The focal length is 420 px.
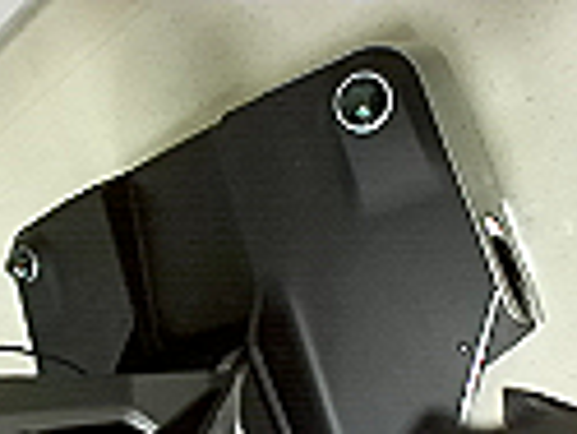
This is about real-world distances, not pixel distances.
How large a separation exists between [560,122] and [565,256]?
17.7cm

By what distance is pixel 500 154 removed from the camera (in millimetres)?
558

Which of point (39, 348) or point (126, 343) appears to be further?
point (39, 348)

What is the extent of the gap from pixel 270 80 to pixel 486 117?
0.35m

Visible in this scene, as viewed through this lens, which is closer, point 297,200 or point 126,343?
point 297,200

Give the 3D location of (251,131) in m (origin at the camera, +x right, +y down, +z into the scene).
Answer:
(-0.038, -0.089, 0.435)

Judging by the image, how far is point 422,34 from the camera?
58.2cm

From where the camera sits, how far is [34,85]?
1.00 m

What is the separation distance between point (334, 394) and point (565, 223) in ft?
1.25

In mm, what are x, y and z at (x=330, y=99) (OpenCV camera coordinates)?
(40, -111, 393)

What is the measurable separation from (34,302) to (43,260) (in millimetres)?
66

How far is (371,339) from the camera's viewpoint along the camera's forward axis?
15.19 inches

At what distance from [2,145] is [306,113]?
1.00 meters

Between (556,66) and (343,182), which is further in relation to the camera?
(556,66)

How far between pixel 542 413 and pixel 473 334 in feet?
0.86

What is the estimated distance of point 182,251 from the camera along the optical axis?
54.3cm

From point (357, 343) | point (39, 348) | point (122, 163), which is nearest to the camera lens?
point (357, 343)

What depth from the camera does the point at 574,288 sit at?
1.747 ft

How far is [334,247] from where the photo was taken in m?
0.40

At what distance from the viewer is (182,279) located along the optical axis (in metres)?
0.54

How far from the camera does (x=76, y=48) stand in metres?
0.92

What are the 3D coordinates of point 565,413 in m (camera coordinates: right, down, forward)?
(0.069, 0.049, 0.099)

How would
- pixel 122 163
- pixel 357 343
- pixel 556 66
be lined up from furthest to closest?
pixel 122 163 → pixel 556 66 → pixel 357 343
